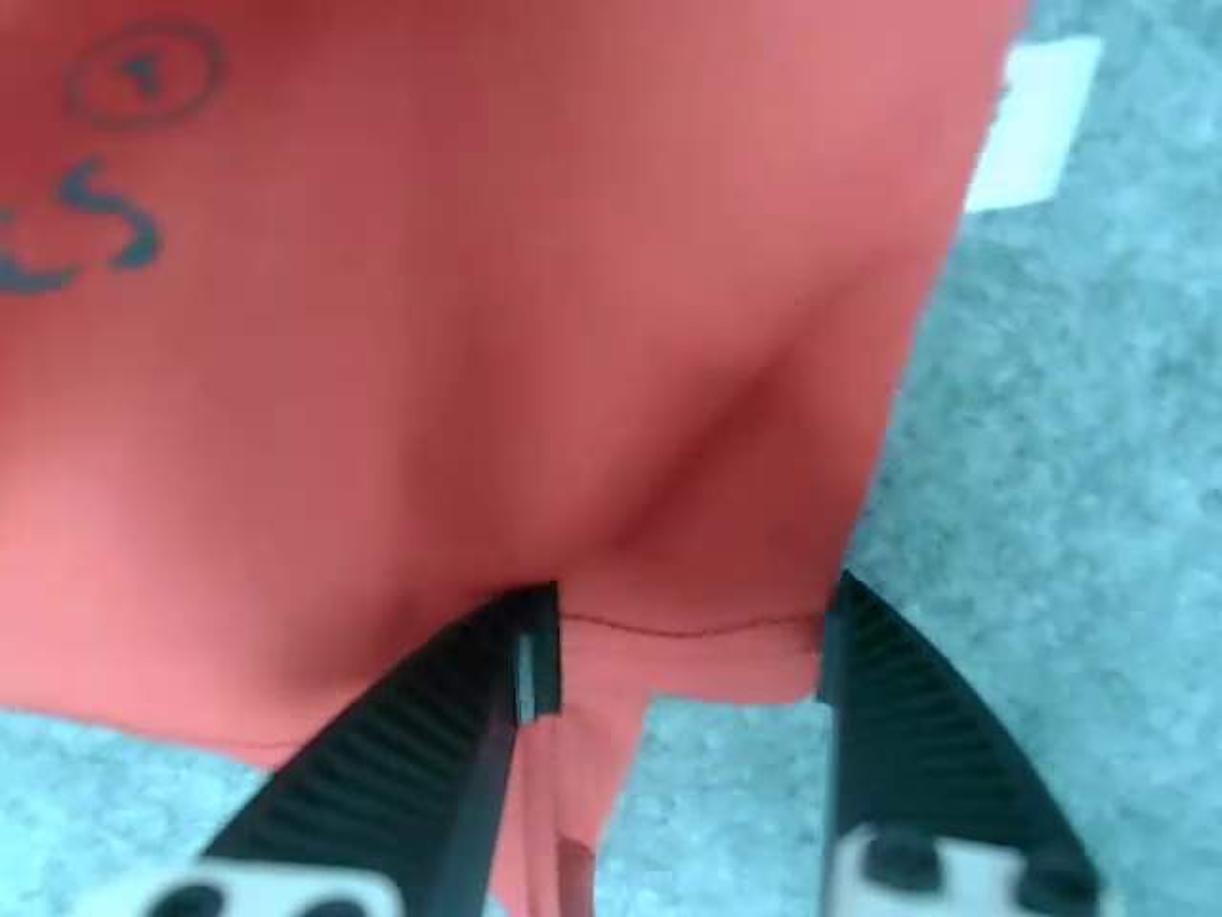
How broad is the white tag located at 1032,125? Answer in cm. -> 1.0 cm
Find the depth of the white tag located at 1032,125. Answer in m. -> The camera is 0.108 m from the white tag located at 1032,125.
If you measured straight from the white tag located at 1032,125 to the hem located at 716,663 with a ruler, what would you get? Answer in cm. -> It's about 8.2 cm.
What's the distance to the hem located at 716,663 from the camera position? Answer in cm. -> The camera is 12.5 cm from the hem located at 716,663.
